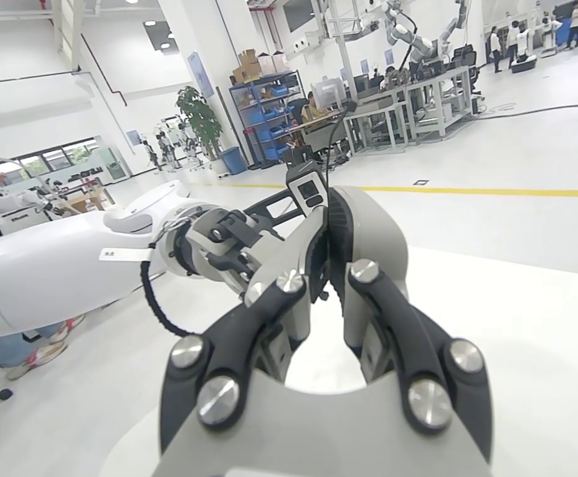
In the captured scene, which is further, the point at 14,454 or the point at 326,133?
the point at 326,133

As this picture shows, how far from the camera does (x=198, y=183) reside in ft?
18.617

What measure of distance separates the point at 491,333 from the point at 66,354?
2.577 meters

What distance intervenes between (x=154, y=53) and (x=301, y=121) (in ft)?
14.362

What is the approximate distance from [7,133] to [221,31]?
171.00 inches

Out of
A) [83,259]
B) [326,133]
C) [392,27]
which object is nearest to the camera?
[83,259]

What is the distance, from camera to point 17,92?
5.553m

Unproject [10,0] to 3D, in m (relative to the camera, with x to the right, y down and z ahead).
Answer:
(-4.910, -4.261, 5.152)

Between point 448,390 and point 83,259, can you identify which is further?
point 83,259

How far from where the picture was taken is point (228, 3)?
432.2 cm

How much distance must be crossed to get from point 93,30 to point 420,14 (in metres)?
6.562

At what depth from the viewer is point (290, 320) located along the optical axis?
0.087 meters

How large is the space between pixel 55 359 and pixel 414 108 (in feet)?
14.603

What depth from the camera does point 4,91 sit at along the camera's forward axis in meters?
5.466

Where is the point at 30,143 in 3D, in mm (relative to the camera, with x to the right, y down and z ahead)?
(-4781, -1842, 5769)

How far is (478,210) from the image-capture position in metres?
1.807

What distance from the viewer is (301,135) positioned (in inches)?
159.45

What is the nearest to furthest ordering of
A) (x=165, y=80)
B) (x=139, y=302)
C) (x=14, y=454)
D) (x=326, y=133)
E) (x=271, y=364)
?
(x=271, y=364), (x=14, y=454), (x=139, y=302), (x=326, y=133), (x=165, y=80)

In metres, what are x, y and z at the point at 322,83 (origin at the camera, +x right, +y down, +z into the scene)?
(0.510, -2.290, 3.790)

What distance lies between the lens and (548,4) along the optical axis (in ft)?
13.080

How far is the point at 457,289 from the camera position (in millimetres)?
456

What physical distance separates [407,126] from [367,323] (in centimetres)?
431.8

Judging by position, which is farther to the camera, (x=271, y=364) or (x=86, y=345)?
(x=86, y=345)
